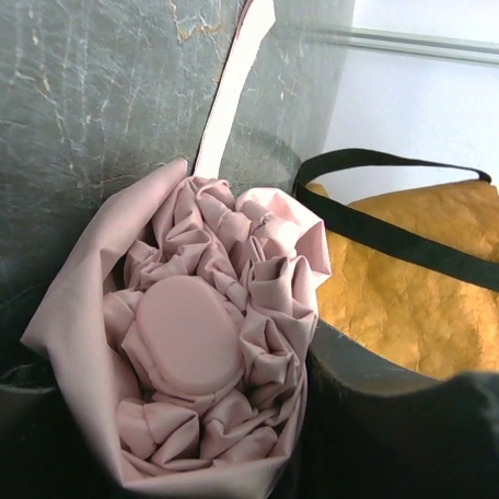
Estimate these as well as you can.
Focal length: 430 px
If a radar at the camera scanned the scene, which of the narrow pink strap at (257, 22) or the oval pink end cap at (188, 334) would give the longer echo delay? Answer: the narrow pink strap
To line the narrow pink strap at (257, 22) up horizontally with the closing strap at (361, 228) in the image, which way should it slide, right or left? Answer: right
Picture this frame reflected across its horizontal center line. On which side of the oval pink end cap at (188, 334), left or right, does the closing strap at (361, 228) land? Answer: right
